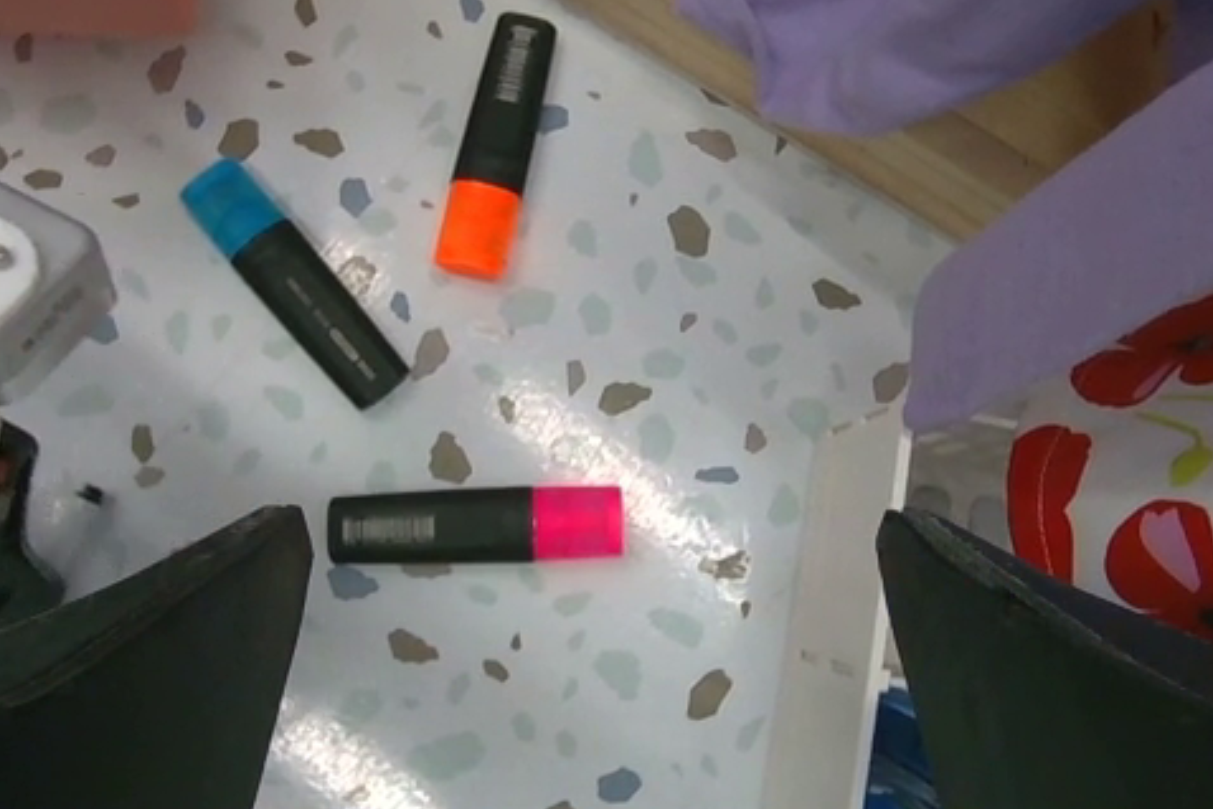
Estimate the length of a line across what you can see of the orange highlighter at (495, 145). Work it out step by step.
Real size ≈ 2.6 cm
Endpoints: (464, 138), (530, 153)
Size in pixels = sqrt((530 - 464)^2 + (153 - 138)^2) = 68 px
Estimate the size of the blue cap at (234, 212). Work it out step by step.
Real size ≈ 3.2 cm
Endpoints: (204, 171), (254, 238)
Size in pixels = sqrt((254 - 204)^2 + (238 - 171)^2) = 84 px
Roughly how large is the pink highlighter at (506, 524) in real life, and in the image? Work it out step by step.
Real size ≈ 10.4 cm
Endpoints: (328, 528), (622, 522)
Size in pixels = sqrt((622 - 328)^2 + (528 - 522)^2) = 294 px
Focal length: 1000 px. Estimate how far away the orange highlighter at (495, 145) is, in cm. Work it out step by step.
Depth = focal length * real size / size in pixels = 1000 * 2.6 / 68 = 38.2 cm
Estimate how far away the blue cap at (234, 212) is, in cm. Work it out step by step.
Depth = focal length * real size / size in pixels = 1000 * 3.2 / 84 = 38.1 cm
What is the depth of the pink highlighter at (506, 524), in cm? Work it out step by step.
Depth = focal length * real size / size in pixels = 1000 * 10.4 / 294 = 35.4 cm
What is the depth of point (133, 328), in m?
0.369
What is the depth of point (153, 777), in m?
0.099
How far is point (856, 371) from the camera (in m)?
0.387
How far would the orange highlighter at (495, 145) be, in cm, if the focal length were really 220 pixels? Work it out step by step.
Depth = focal length * real size / size in pixels = 220 * 2.6 / 68 = 8.4 cm
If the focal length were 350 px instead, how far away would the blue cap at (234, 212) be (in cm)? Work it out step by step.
Depth = focal length * real size / size in pixels = 350 * 3.2 / 84 = 13.3 cm
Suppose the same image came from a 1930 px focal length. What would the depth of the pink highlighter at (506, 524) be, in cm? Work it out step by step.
Depth = focal length * real size / size in pixels = 1930 * 10.4 / 294 = 68.3 cm
